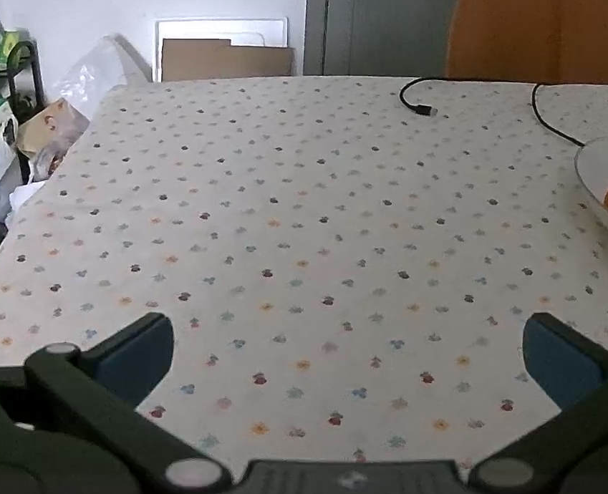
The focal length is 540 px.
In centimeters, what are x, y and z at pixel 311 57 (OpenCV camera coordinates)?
(1.8, -65.8, 178.1)

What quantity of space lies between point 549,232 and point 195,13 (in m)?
1.607

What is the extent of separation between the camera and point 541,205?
0.416 metres

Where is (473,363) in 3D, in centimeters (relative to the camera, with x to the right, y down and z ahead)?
(9.3, 6.7, 28.5)

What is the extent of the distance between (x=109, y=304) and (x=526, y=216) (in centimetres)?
31.8

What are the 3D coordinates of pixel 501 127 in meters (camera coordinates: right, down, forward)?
(0.214, -0.127, 0.540)

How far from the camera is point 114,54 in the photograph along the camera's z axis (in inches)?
60.96

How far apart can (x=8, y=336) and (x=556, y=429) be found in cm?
31.0

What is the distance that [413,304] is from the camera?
0.325 meters

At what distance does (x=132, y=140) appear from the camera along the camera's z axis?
19.49 inches

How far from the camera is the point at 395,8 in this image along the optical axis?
5.533 feet

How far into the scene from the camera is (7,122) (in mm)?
1476

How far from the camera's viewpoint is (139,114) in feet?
1.784

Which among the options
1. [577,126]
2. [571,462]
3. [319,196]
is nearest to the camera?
[571,462]

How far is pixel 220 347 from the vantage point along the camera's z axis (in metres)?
0.295

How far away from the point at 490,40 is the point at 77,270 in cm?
70.9

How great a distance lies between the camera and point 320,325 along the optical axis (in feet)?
1.021

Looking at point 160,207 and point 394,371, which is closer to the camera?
point 394,371

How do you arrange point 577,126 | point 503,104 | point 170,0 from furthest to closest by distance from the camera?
1. point 170,0
2. point 503,104
3. point 577,126

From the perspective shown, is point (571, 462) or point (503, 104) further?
point (503, 104)

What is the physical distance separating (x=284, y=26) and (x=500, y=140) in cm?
137.4

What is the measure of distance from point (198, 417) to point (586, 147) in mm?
389
